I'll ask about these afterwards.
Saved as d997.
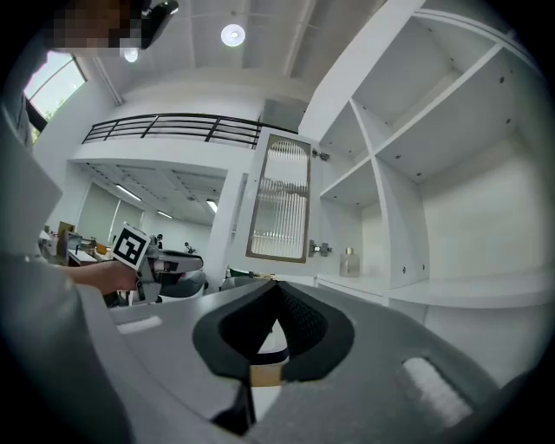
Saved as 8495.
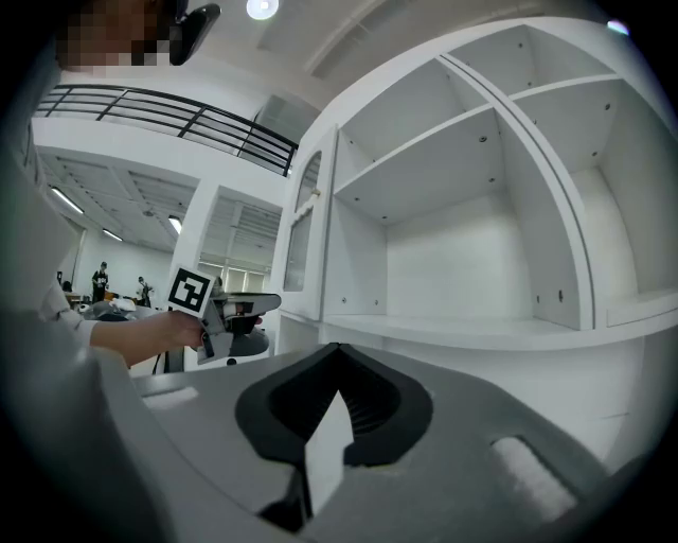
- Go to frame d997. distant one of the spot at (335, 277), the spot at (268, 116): spot at (268, 116)
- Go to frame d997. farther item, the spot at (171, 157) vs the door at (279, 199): spot at (171, 157)
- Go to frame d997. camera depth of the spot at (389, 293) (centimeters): 17.7
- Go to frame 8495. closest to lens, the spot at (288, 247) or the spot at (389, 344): spot at (389, 344)
